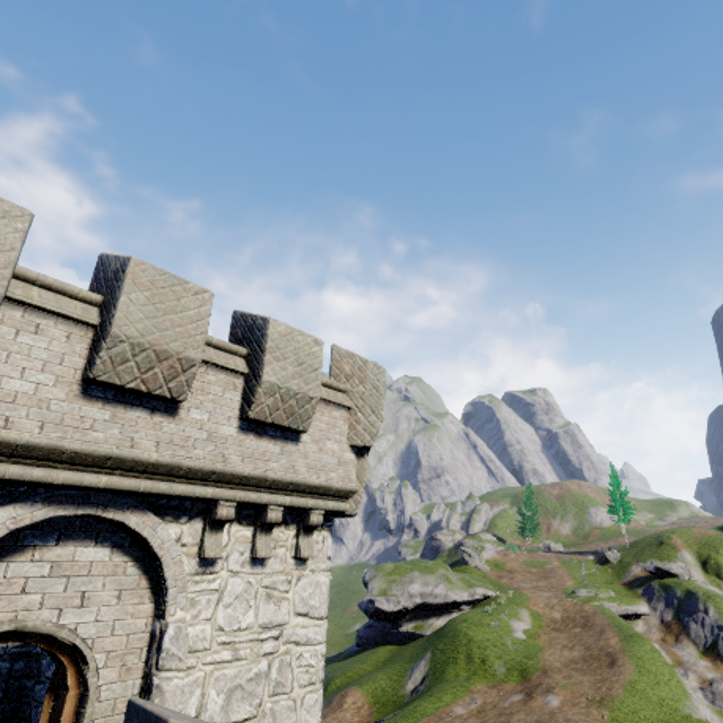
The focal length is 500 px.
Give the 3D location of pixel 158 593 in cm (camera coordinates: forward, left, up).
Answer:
(812, 294, -341)

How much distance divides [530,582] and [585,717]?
89.2 ft

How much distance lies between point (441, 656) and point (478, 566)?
843 inches

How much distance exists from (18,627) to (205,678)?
2733 millimetres

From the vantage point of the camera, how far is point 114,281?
758 centimetres

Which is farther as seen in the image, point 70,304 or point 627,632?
point 627,632

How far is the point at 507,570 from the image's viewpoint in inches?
2432

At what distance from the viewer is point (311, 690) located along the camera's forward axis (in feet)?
31.4

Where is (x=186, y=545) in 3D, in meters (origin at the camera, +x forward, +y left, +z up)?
(8.37, 2.64, -2.83)

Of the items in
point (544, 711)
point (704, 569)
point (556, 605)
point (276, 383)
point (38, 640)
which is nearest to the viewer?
point (38, 640)

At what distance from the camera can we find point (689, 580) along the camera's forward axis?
49150mm

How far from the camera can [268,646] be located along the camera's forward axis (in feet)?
29.9

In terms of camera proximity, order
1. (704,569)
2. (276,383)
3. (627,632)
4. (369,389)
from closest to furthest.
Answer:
(276,383) → (369,389) → (627,632) → (704,569)

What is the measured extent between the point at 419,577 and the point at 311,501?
48997mm

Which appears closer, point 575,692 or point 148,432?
point 148,432

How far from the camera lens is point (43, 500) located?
23.0 feet

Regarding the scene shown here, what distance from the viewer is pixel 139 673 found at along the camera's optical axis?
7815 mm

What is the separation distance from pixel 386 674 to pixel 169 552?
43020mm

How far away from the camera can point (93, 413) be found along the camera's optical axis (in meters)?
7.24

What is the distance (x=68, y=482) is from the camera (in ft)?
22.8

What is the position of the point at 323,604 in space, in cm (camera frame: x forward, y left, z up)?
(1019, 65, -464)

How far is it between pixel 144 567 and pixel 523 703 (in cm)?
3426

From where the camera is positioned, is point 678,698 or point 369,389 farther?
point 678,698
